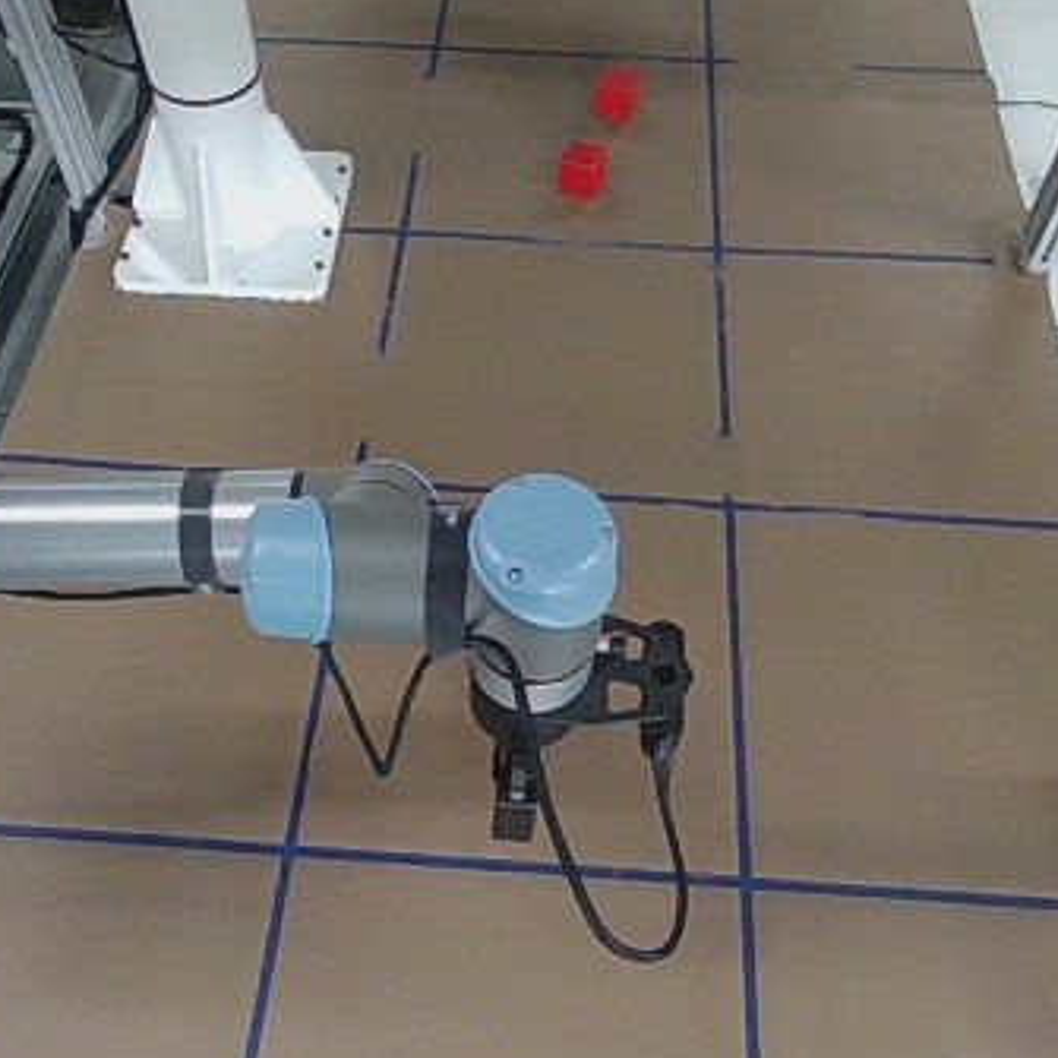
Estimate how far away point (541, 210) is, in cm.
150.6
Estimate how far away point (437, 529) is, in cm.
60.5
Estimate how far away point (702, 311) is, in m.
1.402
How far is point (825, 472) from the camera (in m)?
1.268
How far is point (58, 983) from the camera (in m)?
0.961
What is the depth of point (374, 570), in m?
0.596
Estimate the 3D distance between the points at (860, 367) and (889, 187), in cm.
33.7
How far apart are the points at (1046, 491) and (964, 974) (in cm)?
53.6
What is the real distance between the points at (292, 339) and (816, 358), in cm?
61.7
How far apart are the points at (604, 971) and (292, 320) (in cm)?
82.4
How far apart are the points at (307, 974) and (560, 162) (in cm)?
104.7
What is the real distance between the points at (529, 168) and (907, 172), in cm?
50.6
